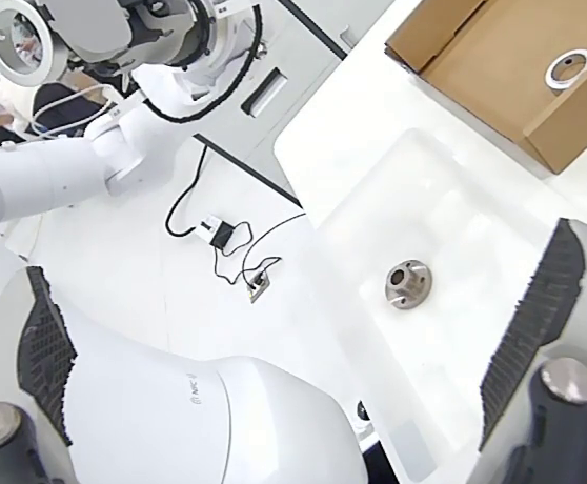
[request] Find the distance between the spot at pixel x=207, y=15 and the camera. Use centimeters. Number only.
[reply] 40.7
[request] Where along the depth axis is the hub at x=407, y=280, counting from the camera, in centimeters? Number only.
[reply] 53.3
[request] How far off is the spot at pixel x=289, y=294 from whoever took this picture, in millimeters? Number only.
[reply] 2034
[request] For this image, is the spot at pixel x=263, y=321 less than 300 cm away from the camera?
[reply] Yes
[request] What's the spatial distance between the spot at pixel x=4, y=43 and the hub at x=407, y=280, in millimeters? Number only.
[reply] 403
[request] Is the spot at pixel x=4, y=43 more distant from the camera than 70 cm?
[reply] No
